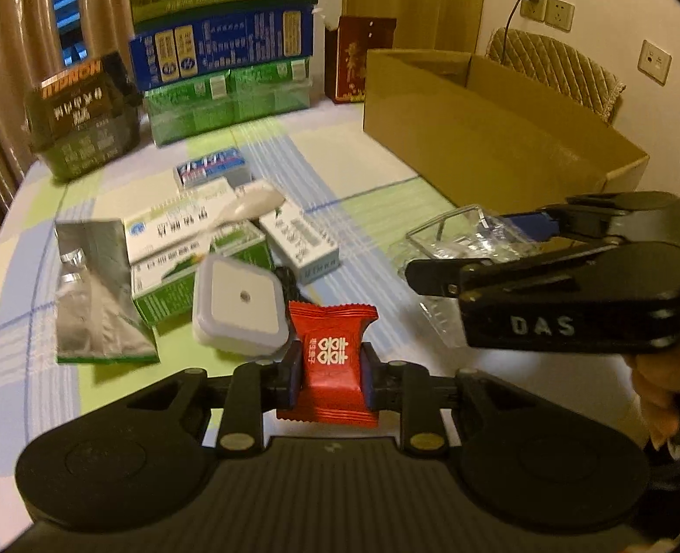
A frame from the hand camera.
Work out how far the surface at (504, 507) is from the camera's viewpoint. 1.5 inches
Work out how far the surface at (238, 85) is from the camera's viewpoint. 15.9 inches
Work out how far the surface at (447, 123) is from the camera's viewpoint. 11.5 inches
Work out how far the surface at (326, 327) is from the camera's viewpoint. 5.9 inches
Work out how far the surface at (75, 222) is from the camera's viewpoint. 9.2 inches
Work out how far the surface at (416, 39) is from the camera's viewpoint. 26.7 inches
